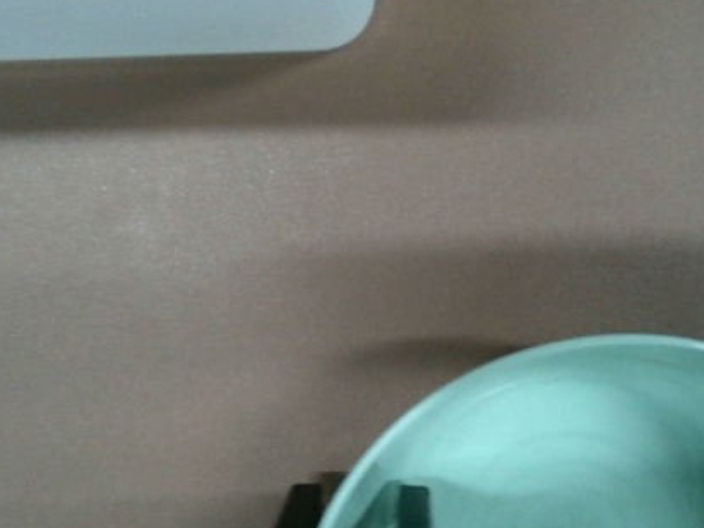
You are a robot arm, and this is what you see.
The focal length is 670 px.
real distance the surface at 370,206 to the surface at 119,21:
7 cm
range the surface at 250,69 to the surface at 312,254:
5 cm
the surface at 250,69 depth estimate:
16 cm
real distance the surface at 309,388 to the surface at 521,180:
7 cm
